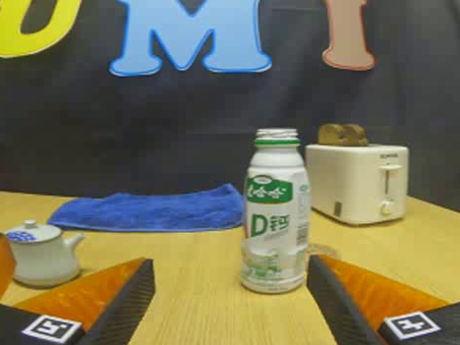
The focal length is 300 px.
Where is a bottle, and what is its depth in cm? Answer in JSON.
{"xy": [276, 220], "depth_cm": 25.7}
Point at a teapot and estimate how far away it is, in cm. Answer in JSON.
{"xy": [44, 252], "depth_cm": 24.8}
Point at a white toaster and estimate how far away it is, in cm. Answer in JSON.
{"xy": [357, 183], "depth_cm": 46.1}
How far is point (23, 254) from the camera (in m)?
0.237
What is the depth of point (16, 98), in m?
0.661
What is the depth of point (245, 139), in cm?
67.0
